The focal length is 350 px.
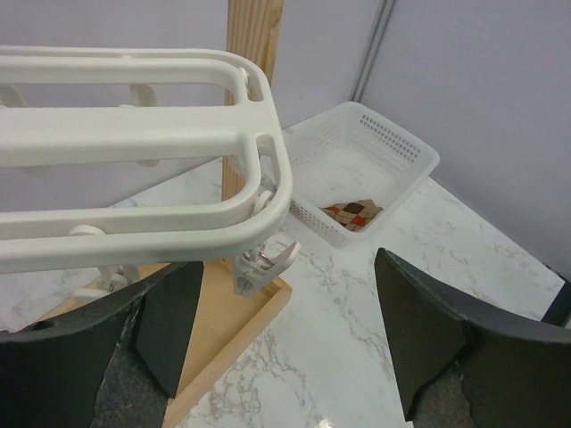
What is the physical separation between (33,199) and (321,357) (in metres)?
0.543

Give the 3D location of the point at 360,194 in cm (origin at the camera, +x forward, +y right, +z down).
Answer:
(80.5, 16.2, -4.7)

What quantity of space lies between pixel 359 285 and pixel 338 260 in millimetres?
62

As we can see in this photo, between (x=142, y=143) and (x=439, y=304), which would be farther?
(x=142, y=143)

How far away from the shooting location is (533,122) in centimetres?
71.0

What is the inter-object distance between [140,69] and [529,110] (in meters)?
0.783

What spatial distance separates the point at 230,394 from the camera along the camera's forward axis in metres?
0.515

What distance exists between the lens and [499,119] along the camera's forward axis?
757 millimetres

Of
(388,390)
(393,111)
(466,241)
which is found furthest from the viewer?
(393,111)

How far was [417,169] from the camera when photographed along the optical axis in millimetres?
790

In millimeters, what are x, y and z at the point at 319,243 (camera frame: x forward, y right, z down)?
(704, 59, 58)

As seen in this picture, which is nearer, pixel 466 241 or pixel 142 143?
pixel 142 143

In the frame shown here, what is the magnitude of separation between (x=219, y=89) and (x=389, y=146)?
42.1cm

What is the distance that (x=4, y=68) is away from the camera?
0.539ft

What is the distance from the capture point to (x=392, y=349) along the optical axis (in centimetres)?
12.6

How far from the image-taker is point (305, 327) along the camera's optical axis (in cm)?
59.5

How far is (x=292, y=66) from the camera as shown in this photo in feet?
2.537

